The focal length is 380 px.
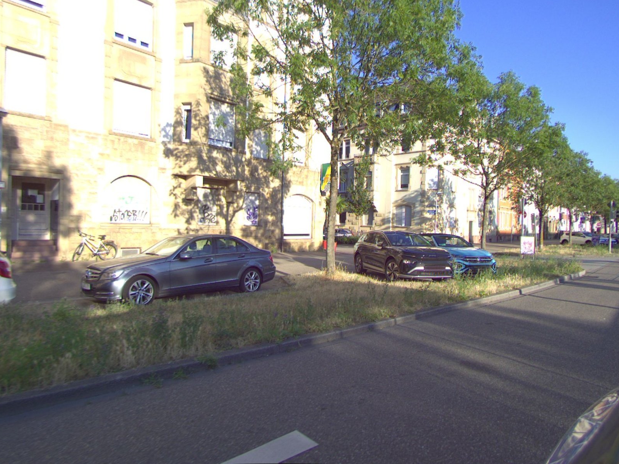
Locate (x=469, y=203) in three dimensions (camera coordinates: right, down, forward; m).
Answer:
(16.65, -2.92, 41.48)

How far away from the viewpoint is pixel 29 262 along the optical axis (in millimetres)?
12512

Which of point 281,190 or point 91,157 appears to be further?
point 281,190

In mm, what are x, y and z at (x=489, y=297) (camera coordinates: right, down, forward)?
(3865, 1372, 8612)

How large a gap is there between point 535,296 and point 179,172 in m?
13.7

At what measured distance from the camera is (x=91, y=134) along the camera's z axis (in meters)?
14.1

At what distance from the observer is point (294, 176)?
73.1 feet

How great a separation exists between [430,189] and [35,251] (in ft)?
106

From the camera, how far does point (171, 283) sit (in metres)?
7.72

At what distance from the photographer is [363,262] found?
47.1 feet

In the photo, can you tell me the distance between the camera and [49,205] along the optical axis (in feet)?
46.9

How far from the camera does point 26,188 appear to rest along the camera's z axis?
13.8 metres

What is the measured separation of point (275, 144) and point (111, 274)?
14.9ft

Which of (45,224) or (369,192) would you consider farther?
(369,192)

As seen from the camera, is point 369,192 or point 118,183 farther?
point 369,192

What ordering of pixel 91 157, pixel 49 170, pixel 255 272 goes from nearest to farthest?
pixel 255 272 < pixel 49 170 < pixel 91 157

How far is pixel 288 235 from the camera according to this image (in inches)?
884

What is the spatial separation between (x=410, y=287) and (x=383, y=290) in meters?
1.06

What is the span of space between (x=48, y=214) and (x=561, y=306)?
16581 mm

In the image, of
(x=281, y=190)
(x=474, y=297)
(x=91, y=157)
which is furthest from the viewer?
(x=281, y=190)

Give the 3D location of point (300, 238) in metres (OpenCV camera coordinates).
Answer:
(-0.59, 0.37, 22.86)

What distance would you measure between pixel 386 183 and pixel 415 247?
94.5 ft

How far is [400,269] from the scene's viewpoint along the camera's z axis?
11.6 meters
